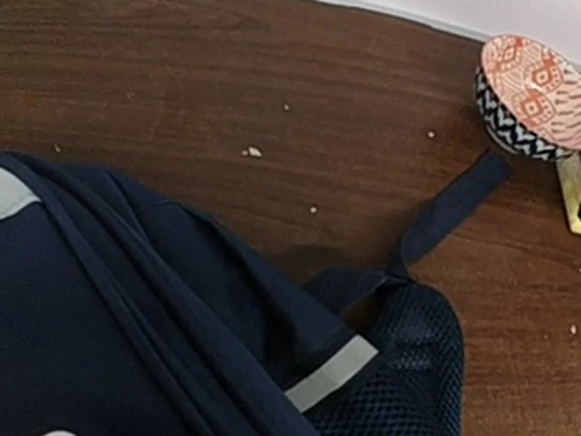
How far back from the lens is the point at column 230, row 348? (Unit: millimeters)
170 millimeters or so.
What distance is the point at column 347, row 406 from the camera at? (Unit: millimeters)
I'd say 194 millimeters.
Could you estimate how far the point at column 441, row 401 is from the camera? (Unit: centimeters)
Approximately 27.7 centimeters.
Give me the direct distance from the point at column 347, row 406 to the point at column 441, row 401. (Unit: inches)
That's roughly 4.2 inches.
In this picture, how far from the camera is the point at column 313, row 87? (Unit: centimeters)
Looks like 40.9 centimeters.
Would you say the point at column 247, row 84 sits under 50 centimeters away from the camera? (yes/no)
Yes
